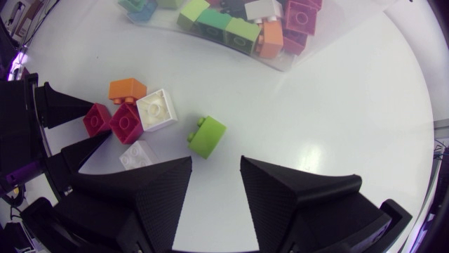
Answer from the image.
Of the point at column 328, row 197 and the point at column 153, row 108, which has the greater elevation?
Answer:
the point at column 328, row 197
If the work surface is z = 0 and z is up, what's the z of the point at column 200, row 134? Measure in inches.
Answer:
1.3 in
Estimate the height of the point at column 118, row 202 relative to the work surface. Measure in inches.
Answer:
4.4 in
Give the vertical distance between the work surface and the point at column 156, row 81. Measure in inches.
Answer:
0.0 in
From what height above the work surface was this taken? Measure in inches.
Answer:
6.3 in
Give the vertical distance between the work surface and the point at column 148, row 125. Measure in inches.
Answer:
0.9 in
